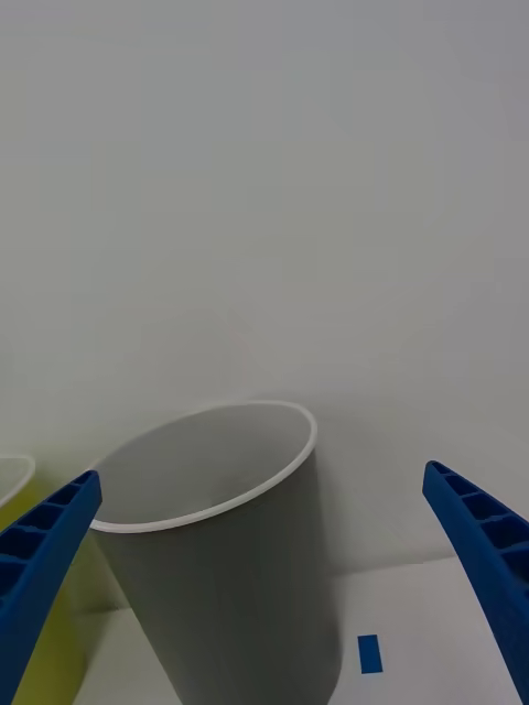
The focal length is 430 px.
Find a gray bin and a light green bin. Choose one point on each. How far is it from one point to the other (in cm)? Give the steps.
Gray bin: at (243, 584), depth ≈ 29.2 cm
Light green bin: at (76, 651), depth ≈ 44.2 cm
Difference across the image ≈ 23.4 cm
Depth difference = 44.2 - 29.2 = 15.0 cm
Straight-line distance = √(difference across the image² + depth difference²) = √(23.4² + 15.0²) = 27.8 cm
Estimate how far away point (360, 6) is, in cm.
36.1
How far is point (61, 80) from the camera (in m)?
0.392
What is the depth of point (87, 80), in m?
0.391
